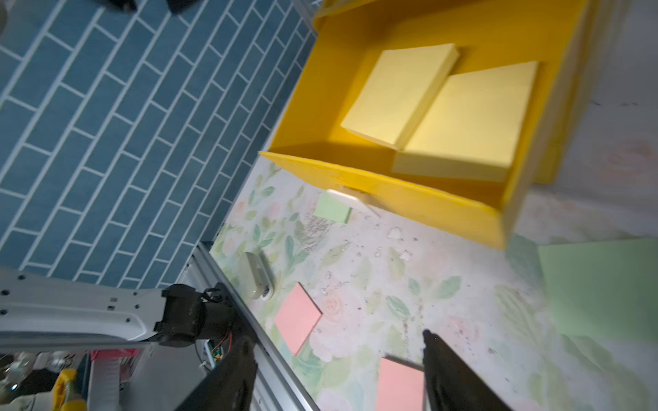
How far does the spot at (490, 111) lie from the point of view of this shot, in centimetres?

It's about 14.9 centimeters away.

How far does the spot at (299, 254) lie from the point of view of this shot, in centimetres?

It's about 43.8 centimeters away.

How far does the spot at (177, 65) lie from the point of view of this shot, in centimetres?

It's about 54.7 centimeters away.

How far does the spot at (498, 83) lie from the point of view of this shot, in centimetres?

It's about 15.2 centimeters away.

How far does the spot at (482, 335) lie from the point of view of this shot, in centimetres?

It's about 24.2 centimeters away.

